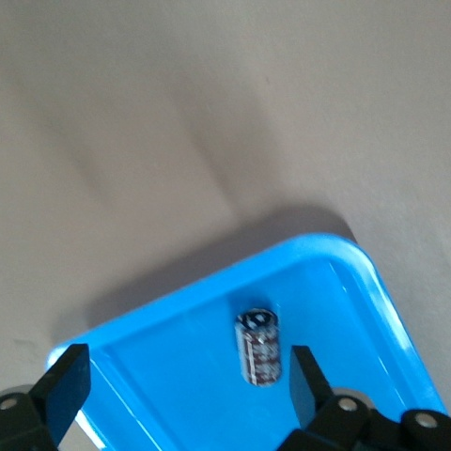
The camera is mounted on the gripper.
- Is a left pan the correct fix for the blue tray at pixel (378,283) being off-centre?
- No.
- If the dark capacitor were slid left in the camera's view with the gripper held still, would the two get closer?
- Yes.
